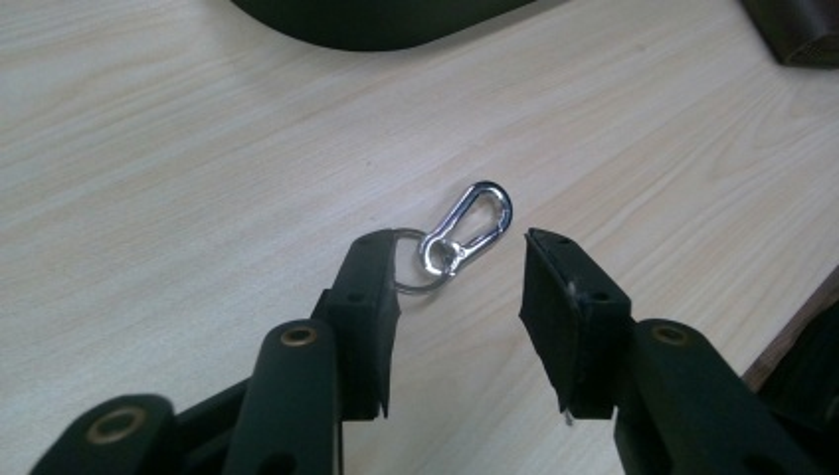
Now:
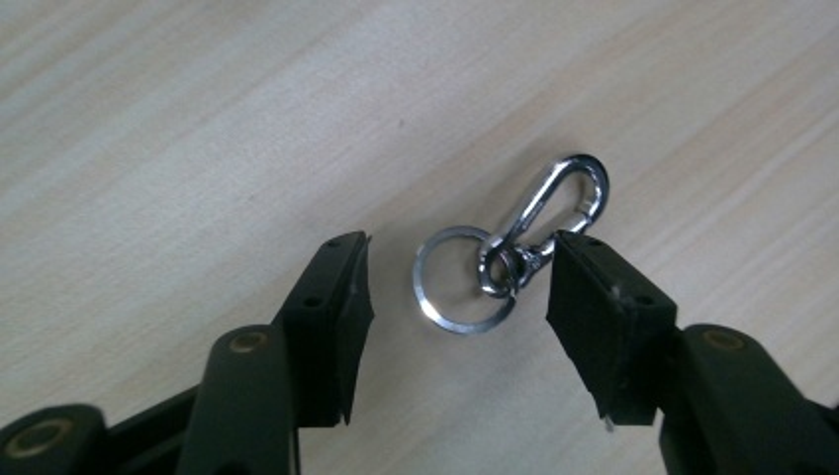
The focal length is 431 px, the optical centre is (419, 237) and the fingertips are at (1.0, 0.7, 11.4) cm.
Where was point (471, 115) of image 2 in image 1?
[417, 161]
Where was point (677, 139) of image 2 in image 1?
[559, 188]
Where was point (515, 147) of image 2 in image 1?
[447, 182]
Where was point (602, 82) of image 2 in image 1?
[503, 149]
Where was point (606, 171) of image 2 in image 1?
[510, 200]
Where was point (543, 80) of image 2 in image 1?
[465, 145]
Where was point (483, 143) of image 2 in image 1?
[426, 178]
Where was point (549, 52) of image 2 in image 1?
[467, 130]
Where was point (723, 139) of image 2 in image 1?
[590, 191]
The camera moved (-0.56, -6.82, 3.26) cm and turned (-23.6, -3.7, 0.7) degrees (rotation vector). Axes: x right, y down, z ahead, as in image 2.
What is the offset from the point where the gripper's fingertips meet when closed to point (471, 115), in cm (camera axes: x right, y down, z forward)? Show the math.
In image 1: (417, 161)
Lens distortion: small
Without the rotation = (417, 161) rotated by (23.6, 3.7, -0.7) degrees = (445, -50)
Shift in y = -50 - 115 = -165 px
Pixels from centre = -50 - 237 = -287 px
Depth = (focal length * move down - pixels from centre * move ahead) / shift = (431 * (-6.82) - (-287) * 3.26) / (-165) = (-2939.42 - (-935.62)) / (-165) = -2003.8 / (-165) = 12.1 cm
Right of the camera = (x - centre x) * depth / focal length = (471 - 419) * 12.1 / 431 = 1.5 cm
Down from the camera = (y - centre y) * depth / focal length = (115 - 237) * 12.1 / 431 = -3.4 cm
From the fingertips = (right, down, depth) - fingertips = (1.5, -3.4, 12.1) - (1.0, 0.7, 11.4) = (0.5, -4.1, 0.7) cm
Between the fingers? no
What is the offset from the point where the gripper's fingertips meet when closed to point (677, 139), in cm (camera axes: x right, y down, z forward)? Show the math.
In image 1: (559, 188)
Lens distortion: small
Without the rotation = (559, 188) rotated by (23.6, 3.7, -0.7) degrees = (613, -19)
Shift in y = -19 - 139 = -158 px
Pixels from centre = -19 - 237 = -256 px
Depth = (focal length * move down - pixels from centre * move ahead) / shift = (431 * (-6.82) - (-256) * 3.26) / (-158) = (-2939.42 - (-834.56)) / (-158) = -2104.86 / (-158) = 13.3 cm
Right of the camera = (x - centre x) * depth / focal length = (677 - 419) * 13.3 / 431 = 8.0 cm
Down from the camera = (y - centre y) * depth / focal length = (139 - 237) * 13.3 / 431 = -3.0 cm
From the fingertips = (right, down, depth) - fingertips = (8.0, -3.0, 13.3) - (1.0, 0.7, 11.4) = (7.0, -3.7, 1.9) cm
Between the fingers? no
